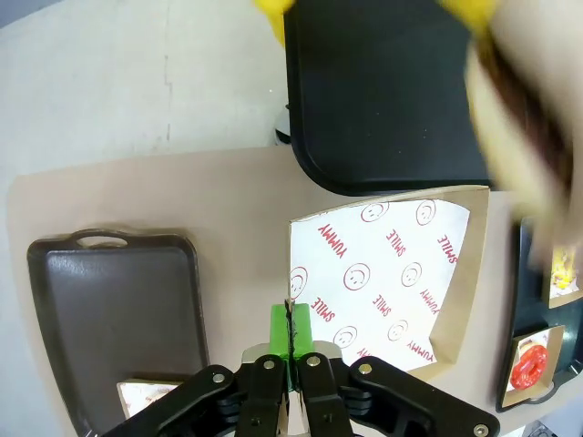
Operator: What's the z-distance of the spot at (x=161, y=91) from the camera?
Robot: 1055 millimeters.
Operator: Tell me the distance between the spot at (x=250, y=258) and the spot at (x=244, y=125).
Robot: 759 millimeters.
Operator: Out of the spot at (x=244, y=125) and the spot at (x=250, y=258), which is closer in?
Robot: The spot at (x=250, y=258).
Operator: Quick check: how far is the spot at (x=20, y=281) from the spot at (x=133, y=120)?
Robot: 799 millimeters.
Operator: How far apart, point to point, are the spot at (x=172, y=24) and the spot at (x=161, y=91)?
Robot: 288 millimeters.
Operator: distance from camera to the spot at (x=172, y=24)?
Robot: 1042 millimeters.
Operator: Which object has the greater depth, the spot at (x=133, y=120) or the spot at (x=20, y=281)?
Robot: The spot at (x=133, y=120).
